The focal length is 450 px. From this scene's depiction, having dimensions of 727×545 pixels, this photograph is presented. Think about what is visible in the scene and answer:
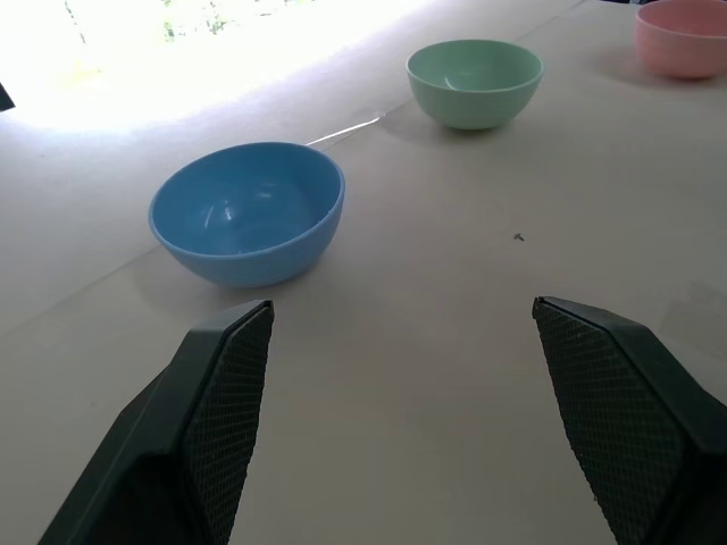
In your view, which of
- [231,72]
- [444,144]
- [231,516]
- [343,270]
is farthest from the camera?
[231,72]

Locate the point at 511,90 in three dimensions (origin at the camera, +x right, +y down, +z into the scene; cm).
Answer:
(12.6, -15.7, 38.0)

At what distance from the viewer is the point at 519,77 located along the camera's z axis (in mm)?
436

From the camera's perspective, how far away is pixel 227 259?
25.2cm

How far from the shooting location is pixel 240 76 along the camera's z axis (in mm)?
575

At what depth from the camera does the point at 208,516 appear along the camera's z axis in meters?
0.064

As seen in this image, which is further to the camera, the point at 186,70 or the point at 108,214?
the point at 186,70

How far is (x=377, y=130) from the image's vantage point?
452 millimetres

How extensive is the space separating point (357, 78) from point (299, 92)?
0.074 metres

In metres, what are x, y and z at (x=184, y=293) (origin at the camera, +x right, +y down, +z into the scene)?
(-0.124, 0.015, 0.306)

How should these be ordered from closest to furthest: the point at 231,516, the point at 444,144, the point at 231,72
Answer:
1. the point at 231,516
2. the point at 444,144
3. the point at 231,72

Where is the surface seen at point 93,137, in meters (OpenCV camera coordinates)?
(-0.303, -0.151, 0.492)

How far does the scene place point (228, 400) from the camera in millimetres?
72

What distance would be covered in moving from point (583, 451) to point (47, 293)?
360mm

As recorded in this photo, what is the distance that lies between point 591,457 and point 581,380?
13 millimetres

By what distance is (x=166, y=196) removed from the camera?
0.301 metres

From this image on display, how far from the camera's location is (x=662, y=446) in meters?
0.062

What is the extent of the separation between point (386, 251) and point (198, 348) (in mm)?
252

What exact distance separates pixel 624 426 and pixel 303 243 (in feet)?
0.696

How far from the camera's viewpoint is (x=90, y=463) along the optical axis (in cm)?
5.8

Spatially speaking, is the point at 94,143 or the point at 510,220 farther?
the point at 94,143

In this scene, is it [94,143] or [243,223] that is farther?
[94,143]

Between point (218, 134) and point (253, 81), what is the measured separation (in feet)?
0.426
